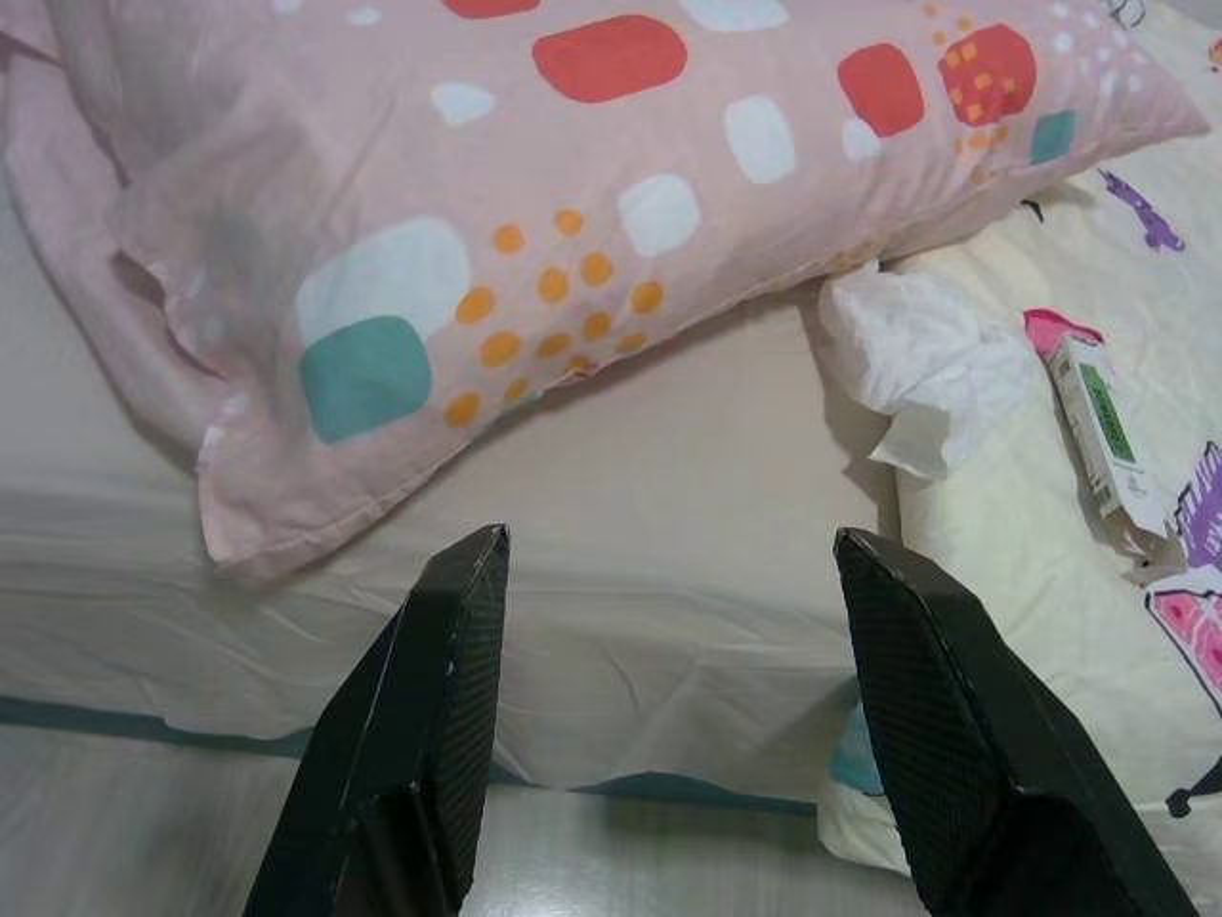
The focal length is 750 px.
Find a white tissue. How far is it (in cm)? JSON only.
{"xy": [909, 352], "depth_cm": 41.7}
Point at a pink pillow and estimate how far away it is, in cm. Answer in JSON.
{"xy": [409, 214], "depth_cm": 29.1}
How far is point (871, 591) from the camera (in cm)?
10.0
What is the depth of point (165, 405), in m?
0.318
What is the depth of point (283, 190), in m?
0.296
